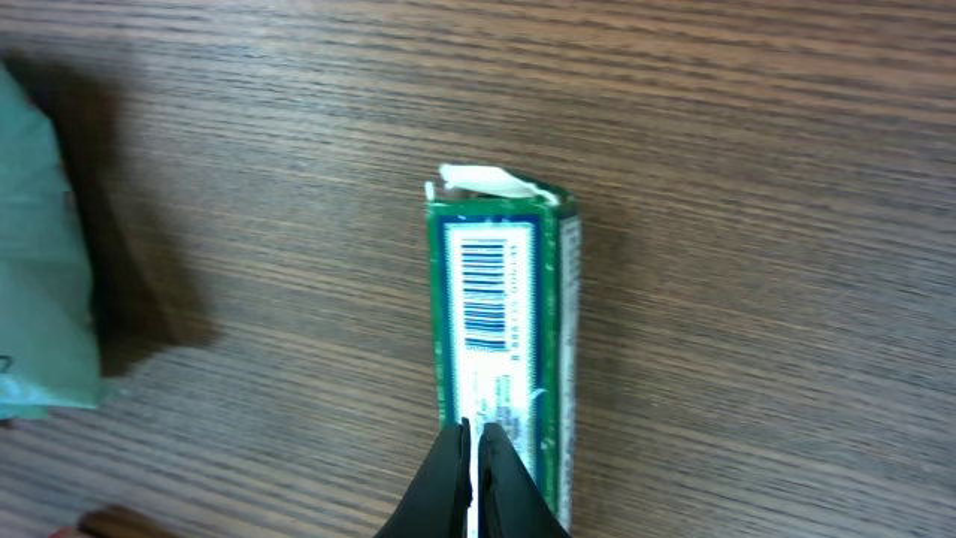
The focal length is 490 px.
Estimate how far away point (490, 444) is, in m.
0.081
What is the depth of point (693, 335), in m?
0.122
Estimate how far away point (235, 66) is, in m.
0.136
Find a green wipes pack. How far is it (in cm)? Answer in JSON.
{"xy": [502, 217], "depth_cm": 9.3}
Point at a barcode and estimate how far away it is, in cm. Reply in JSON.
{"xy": [483, 251], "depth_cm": 9.4}
